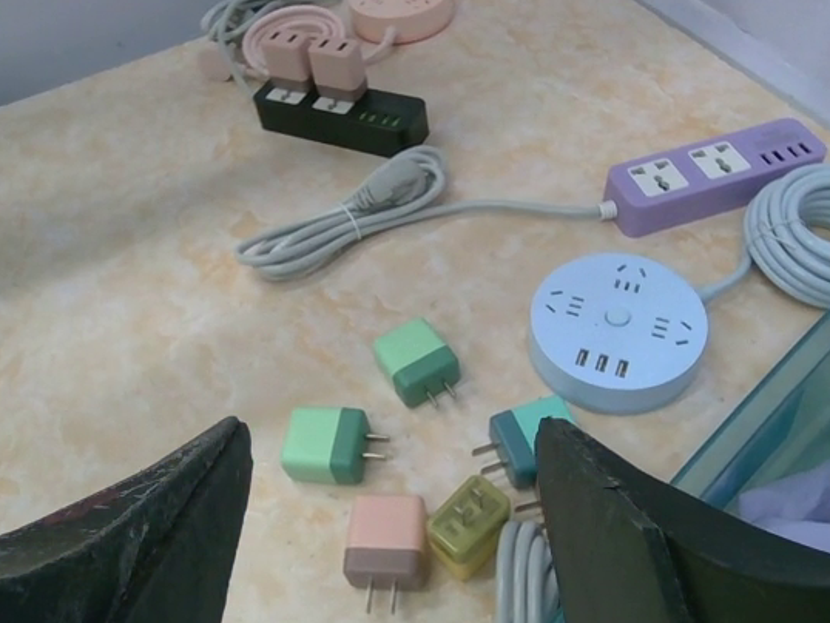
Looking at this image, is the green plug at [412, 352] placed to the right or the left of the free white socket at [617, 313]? Left.
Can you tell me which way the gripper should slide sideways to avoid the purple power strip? Left.
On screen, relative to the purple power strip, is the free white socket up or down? Down.
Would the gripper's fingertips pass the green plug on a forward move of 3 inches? No.
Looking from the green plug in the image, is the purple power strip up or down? Up.
